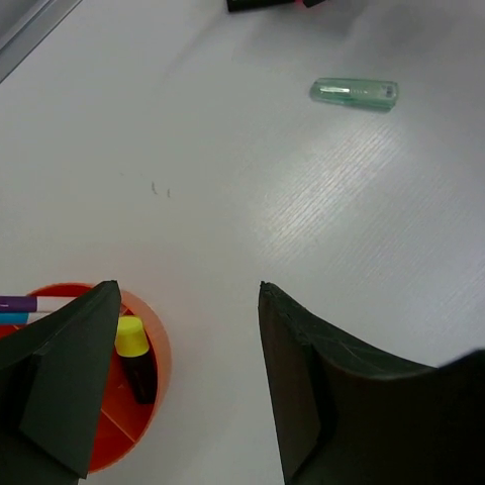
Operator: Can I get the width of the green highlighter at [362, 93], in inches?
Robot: ~1.0in.
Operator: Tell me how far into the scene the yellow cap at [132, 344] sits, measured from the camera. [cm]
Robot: ~30.3cm.
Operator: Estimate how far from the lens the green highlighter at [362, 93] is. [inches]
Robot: ~15.9in.
